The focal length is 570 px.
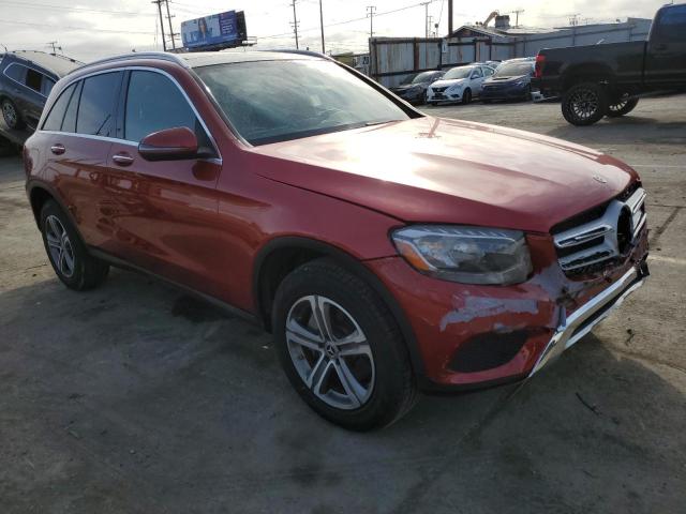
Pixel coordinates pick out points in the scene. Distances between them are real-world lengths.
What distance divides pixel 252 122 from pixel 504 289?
1.62 meters

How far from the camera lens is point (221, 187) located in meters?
2.77

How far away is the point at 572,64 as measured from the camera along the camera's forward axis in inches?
446

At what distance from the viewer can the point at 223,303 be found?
3.06 meters

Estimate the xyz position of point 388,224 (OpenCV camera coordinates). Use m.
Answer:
(0.17, -0.12, 2.15)

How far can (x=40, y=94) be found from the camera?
1207cm

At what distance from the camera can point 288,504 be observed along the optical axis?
2.23 m

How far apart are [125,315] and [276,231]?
6.82ft

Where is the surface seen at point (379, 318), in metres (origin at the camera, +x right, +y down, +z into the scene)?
(0.14, 0.24, 2.20)

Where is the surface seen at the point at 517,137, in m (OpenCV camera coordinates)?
(0.99, -0.68, 3.23)

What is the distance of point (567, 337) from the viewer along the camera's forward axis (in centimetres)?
220

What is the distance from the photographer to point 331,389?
105 inches

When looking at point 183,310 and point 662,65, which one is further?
point 662,65

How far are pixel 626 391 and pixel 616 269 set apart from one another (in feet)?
2.34

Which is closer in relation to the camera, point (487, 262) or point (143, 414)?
point (487, 262)

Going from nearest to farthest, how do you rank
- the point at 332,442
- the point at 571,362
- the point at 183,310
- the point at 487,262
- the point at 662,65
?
the point at 487,262, the point at 332,442, the point at 571,362, the point at 183,310, the point at 662,65

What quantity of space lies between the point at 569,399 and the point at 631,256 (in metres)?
0.74

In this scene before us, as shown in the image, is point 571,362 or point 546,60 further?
point 546,60

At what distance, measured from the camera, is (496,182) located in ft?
7.66

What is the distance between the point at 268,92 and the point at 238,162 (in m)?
0.70

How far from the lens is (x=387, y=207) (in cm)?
218

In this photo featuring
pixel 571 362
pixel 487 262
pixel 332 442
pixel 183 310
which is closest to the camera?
pixel 487 262

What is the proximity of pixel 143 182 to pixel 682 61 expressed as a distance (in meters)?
10.8
